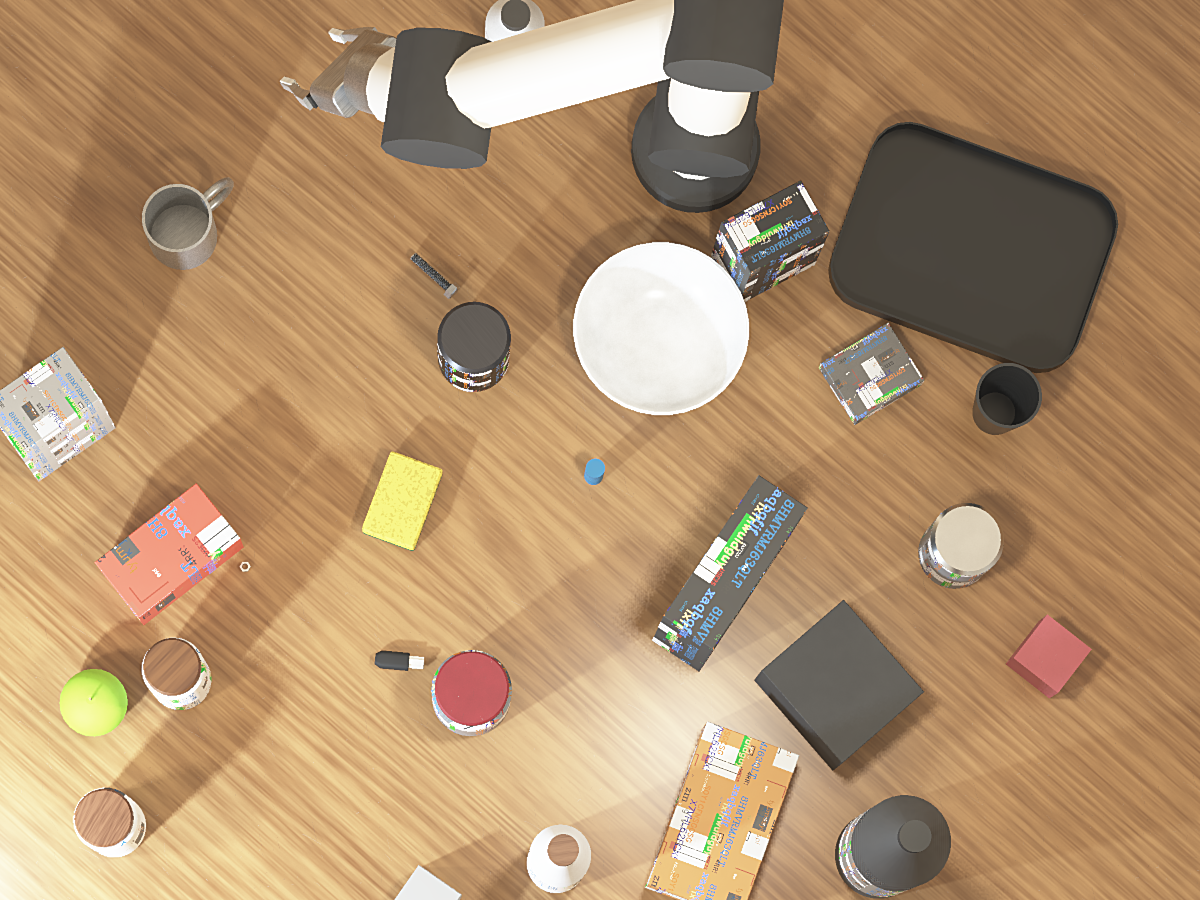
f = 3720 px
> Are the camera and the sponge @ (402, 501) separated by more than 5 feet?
Yes
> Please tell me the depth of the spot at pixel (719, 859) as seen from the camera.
~12.1 feet
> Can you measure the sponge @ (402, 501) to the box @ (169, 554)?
~0.8 feet
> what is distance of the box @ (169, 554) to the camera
~12.2 feet
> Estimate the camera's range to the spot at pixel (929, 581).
~12.5 feet
